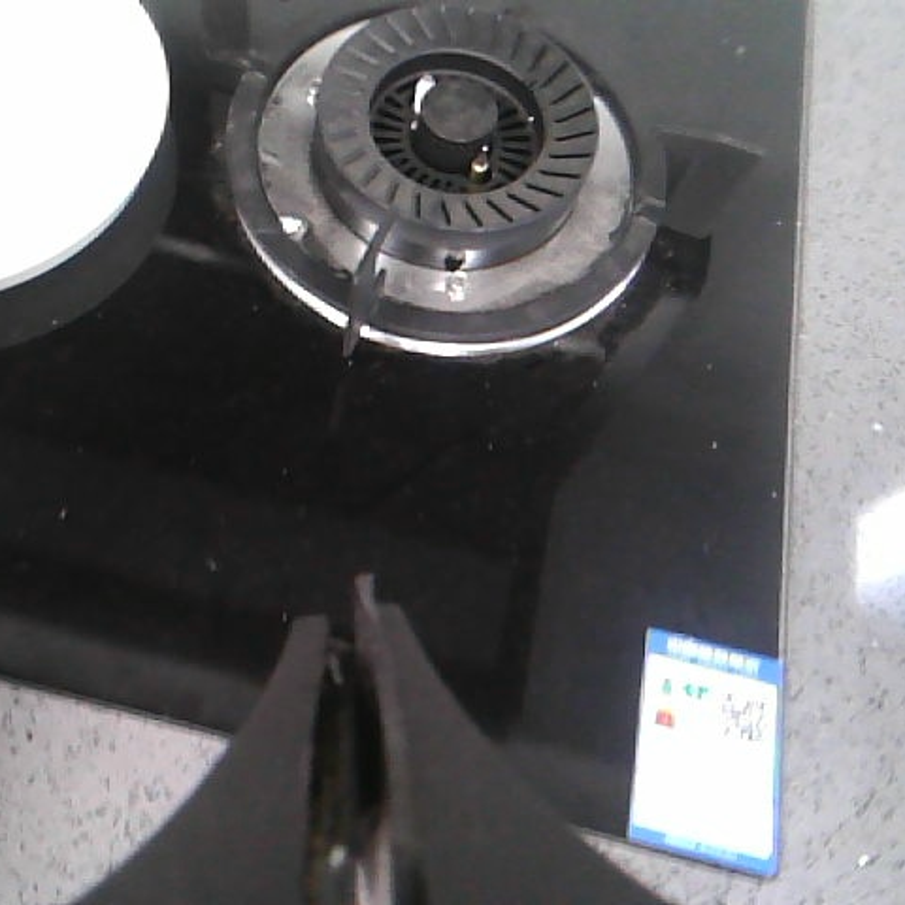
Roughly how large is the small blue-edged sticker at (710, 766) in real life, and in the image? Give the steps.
Real size ≈ 6.8 cm
Endpoints: (701, 860), (722, 645)
Size in the image = √((722 - 701)² + (860 - 645)²) = 216 px
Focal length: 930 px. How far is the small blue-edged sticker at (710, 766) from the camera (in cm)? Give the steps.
Depth = focal length · real size / size in the image = 930 · 6.8 / 216 = 29.3 cm
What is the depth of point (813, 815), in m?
0.301
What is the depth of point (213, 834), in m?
0.070
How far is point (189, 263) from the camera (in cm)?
36.4
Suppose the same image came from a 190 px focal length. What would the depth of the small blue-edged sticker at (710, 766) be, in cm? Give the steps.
Depth = focal length · real size / size in the image = 190 · 6.8 / 216 = 6.0 cm
